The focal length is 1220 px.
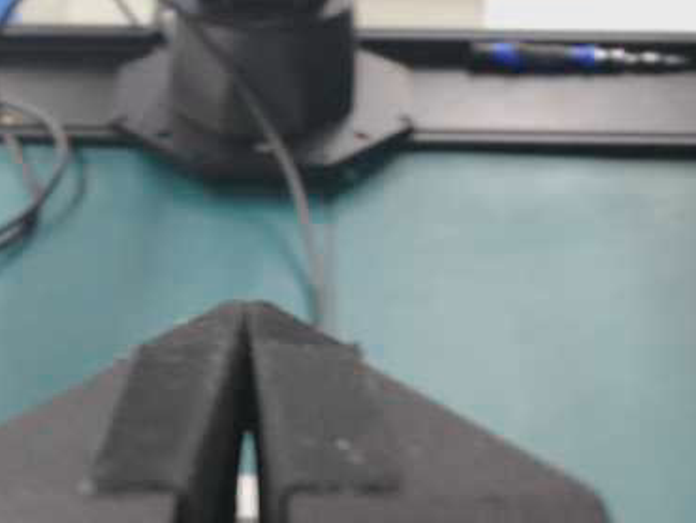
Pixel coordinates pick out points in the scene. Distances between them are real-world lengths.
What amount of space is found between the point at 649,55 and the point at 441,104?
0.145 metres

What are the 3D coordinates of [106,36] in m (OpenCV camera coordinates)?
(-0.156, -0.146, 0.792)

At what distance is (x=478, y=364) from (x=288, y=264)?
0.126 m

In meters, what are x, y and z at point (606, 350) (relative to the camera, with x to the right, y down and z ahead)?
(0.112, 0.039, 0.541)

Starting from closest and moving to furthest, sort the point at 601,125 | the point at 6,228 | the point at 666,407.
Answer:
the point at 666,407 < the point at 6,228 < the point at 601,125

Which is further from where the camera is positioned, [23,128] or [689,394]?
[23,128]

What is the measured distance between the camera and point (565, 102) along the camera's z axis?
735 mm

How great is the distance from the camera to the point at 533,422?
1.622 ft

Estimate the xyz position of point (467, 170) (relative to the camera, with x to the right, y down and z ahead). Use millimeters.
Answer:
(65, -50, 681)

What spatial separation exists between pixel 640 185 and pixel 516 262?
117 millimetres

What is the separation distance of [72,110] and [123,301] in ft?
0.652

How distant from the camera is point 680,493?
46.4cm

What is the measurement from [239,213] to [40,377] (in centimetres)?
17.0

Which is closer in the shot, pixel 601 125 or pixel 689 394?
pixel 689 394

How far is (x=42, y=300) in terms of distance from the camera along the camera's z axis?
22.37 inches

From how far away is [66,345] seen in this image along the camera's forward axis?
1.766 ft

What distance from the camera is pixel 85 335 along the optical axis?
1.786 feet

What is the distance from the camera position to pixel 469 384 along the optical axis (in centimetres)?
51.3

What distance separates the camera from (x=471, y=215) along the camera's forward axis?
63.7cm

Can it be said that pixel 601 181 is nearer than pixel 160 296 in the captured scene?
No

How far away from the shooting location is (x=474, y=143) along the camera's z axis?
2.262ft

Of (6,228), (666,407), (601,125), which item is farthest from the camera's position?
(601,125)

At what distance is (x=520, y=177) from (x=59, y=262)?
254 millimetres
